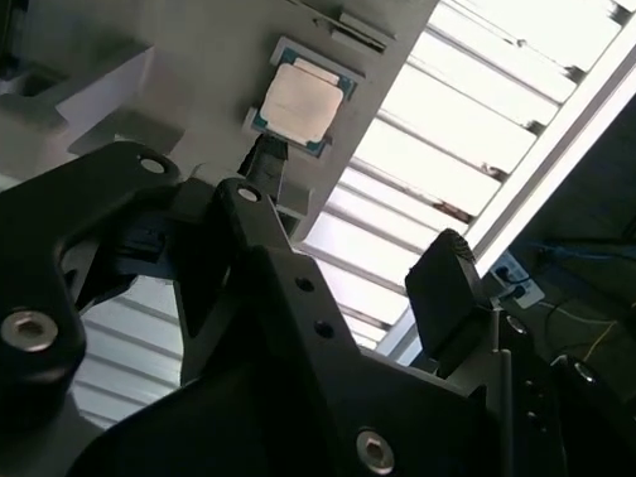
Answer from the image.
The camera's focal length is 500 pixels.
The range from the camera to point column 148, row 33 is 30.1 centimeters.
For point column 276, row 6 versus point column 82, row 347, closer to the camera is point column 82, row 347.
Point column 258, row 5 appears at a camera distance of 29.1 centimeters.
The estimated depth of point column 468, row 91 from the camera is 32.1 centimeters.
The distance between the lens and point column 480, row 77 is 31.6 centimeters.
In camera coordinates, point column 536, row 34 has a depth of 30.2 centimeters.
